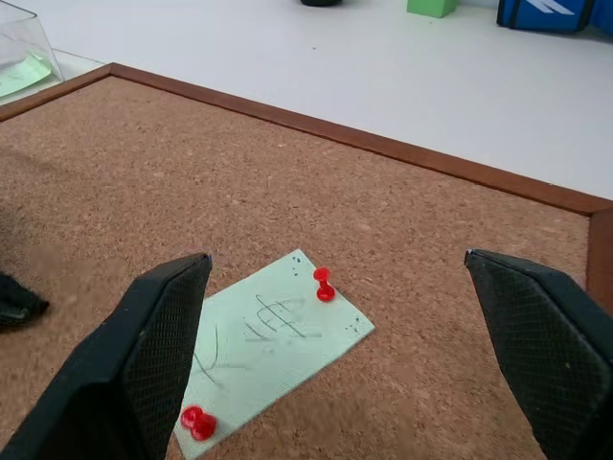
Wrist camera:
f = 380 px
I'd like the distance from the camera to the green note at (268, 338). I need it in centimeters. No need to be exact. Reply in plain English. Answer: The distance from the camera to the green note at (268, 338) comes out to 14 centimeters.
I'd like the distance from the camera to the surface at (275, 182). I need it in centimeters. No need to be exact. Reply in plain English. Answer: The distance from the camera to the surface at (275, 182) comes out to 21 centimeters.
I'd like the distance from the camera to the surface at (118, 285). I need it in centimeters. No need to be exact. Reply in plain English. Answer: The distance from the camera to the surface at (118, 285) comes out to 16 centimeters.
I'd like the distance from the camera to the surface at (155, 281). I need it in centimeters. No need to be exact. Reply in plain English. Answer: The distance from the camera to the surface at (155, 281) comes out to 8 centimeters.
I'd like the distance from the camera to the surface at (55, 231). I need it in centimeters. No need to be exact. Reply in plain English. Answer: The distance from the camera to the surface at (55, 231) comes out to 18 centimeters.
